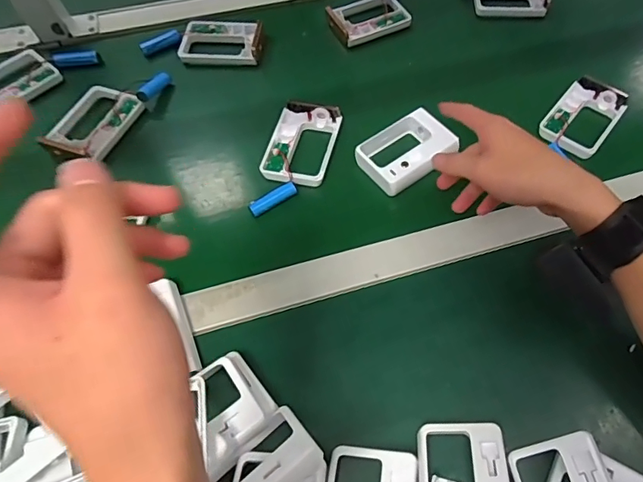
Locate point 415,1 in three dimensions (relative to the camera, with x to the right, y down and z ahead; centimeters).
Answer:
(13.5, -33.7, 65.0)

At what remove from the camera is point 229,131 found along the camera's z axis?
585 mm

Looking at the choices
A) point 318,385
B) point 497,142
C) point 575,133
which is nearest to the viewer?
point 497,142

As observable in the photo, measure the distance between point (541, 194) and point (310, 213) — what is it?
24.2 centimetres

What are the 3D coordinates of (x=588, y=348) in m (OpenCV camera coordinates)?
(0.237, 0.097, 0.385)

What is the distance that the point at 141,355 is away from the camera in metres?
0.172

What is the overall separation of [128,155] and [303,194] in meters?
0.210

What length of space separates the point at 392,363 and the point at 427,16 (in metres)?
0.483

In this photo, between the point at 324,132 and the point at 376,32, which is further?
the point at 376,32

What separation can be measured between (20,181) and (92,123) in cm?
9.5

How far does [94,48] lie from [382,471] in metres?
0.614

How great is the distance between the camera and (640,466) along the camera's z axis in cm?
33.7

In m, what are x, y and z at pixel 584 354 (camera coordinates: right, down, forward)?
(0.234, 0.101, 0.385)

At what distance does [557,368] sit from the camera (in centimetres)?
39.3

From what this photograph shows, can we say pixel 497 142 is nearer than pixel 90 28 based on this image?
Yes

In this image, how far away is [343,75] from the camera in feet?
1.961

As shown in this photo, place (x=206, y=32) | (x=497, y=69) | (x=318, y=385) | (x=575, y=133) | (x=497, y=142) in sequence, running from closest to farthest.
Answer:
(x=497, y=142) < (x=318, y=385) < (x=575, y=133) < (x=497, y=69) < (x=206, y=32)

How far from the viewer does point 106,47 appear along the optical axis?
25.98 inches

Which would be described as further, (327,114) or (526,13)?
(526,13)

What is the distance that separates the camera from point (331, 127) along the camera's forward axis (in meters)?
0.537

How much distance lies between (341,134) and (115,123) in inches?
9.95

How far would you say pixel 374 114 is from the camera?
1.814 feet

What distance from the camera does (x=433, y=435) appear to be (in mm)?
355
